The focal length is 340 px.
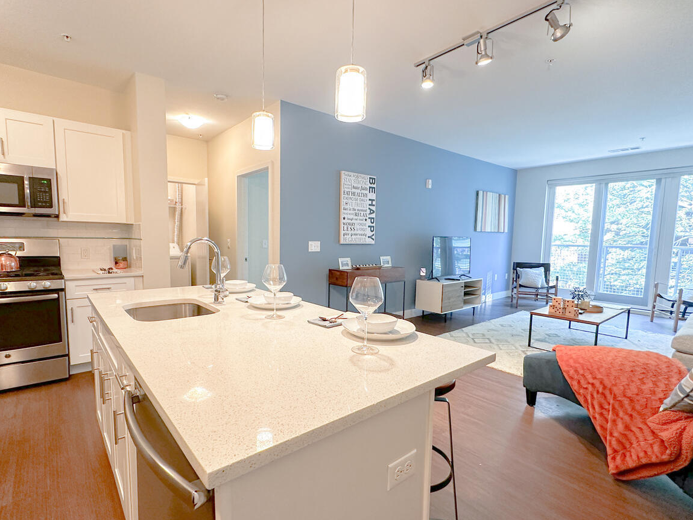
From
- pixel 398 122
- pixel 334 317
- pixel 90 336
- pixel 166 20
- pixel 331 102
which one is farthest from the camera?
pixel 398 122

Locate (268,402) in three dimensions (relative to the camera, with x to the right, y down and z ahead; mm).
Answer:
(-177, 321, 747)

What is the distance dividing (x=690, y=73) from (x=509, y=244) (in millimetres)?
4647

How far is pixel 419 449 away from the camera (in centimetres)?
97

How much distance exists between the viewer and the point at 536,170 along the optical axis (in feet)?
23.6

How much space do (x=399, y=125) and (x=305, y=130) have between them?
136cm

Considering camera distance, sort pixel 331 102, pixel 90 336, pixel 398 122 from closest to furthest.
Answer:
pixel 90 336
pixel 331 102
pixel 398 122

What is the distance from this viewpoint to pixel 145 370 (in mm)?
886

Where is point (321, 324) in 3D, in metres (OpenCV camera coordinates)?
(-0.11, 0.27, 1.39)

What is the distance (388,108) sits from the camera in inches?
153

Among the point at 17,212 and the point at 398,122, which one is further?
the point at 398,122

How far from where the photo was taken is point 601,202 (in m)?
6.31

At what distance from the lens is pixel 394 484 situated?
35.2 inches

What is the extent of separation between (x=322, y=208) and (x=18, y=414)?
3190 mm

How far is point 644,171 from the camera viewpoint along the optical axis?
19.4 feet

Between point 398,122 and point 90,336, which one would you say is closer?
point 90,336

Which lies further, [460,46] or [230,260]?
[230,260]

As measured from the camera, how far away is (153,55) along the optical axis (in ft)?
9.03

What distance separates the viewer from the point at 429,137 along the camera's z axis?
5.05 m

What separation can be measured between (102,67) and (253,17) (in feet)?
5.34

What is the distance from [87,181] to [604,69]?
4618 millimetres

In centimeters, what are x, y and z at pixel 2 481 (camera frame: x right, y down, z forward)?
(-175, 112, 161)

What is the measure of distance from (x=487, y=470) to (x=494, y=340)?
251 cm
